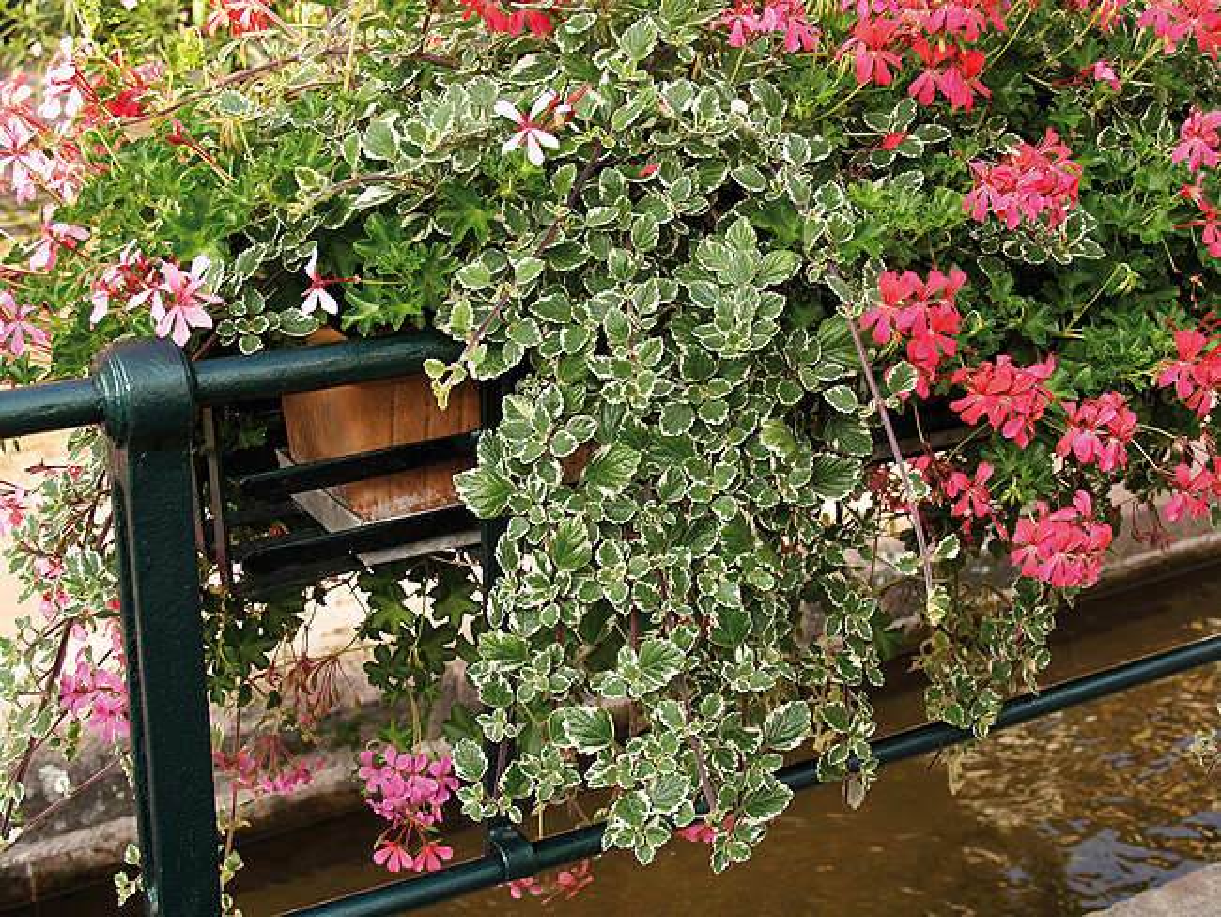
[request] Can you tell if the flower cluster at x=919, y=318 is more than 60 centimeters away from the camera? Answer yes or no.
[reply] Yes
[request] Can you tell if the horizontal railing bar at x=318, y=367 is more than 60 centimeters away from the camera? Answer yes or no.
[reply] Yes
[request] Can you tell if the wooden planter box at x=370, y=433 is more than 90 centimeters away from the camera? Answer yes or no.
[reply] Yes
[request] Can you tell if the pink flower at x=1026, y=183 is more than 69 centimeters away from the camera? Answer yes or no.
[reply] Yes
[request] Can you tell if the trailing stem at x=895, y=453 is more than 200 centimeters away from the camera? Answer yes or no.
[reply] No
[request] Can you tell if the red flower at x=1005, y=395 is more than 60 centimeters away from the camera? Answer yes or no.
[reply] Yes
